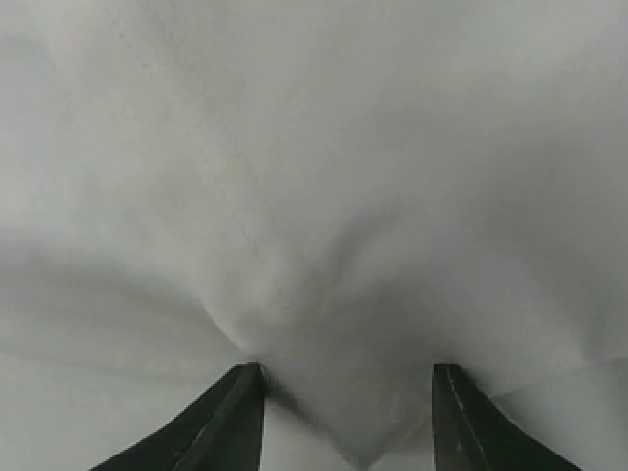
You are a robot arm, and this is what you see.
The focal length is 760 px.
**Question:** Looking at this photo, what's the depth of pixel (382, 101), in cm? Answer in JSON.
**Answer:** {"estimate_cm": 14.2}

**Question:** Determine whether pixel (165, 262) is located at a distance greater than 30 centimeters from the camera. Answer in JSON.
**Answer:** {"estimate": false}

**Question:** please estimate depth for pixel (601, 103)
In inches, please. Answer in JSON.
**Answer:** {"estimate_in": 5.4}

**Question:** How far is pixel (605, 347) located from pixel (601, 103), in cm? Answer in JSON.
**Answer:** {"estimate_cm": 4.7}

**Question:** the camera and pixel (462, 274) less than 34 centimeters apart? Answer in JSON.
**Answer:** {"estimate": true}

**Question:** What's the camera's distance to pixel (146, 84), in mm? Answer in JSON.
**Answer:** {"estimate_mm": 152}

